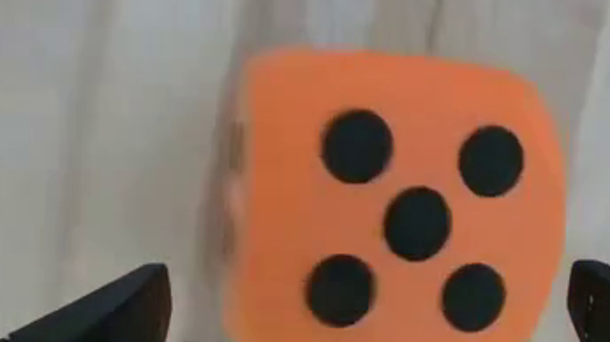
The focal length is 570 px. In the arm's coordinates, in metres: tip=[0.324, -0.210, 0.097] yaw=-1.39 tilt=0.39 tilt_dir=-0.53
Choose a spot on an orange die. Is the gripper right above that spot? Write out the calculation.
Orange die: at (395, 242)
Spot straight below the gripper: (344, 266)
Error right in the image ≈ 0.011 m
Error up in the image ≈ 0.005 m
Image right, in the arm's axes = (cos(yaw), sin(yaw)) = (cos(-1.39), sin(-1.39)) = (0.180, -0.984)
Image up, in the arm's axes = (-sin(yaw), cos(yaw)) = (0.984, 0.180)
Move = error right × image right + error up × image up = 0.011 × (0.180, -0.984) + 0.005 × (0.984, 0.180) = (0.007, -0.010) m
New position = tip + move = (0.324, -0.210) + (0.007, -0.010) = (0.331, -0.220) m
Length of the move = √(0.007² + (-0.010)²) = 0.012 m
Lined up (within 0.02 m)? 0.012 < 0.02, so yes
